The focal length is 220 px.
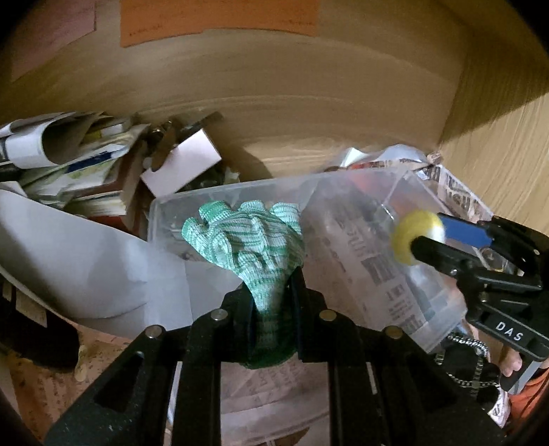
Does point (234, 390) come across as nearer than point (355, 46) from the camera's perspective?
Yes

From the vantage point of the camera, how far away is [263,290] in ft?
0.286

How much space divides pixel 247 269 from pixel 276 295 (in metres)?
0.017

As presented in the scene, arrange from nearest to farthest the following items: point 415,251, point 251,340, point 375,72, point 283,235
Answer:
point 251,340, point 283,235, point 415,251, point 375,72

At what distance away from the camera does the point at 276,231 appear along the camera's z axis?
0.365ft

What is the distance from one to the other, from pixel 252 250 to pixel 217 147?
7.49 inches

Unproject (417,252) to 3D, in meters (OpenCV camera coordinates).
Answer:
(0.102, 0.022, 0.130)

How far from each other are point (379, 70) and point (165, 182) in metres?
0.296

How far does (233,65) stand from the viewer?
0.180m

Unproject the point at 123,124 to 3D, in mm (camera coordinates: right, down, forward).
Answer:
(-140, -90, 149)

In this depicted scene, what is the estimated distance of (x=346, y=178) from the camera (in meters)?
0.191

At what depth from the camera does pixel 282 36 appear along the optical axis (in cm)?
16.5

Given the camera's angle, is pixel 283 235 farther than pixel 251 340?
Yes

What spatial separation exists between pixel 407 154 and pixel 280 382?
40.6cm

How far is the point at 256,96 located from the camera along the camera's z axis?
21.4 cm

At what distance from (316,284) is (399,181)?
0.151 m

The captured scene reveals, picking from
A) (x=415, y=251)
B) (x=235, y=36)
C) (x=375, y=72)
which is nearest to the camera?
(x=415, y=251)

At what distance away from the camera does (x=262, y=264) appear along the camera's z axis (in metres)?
0.094

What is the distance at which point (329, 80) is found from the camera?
218mm

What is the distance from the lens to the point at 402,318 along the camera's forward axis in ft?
0.554

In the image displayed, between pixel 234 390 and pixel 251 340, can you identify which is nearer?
pixel 251 340

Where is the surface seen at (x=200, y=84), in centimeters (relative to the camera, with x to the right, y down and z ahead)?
(-7.8, -14.5, 18.5)

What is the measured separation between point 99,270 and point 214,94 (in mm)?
203
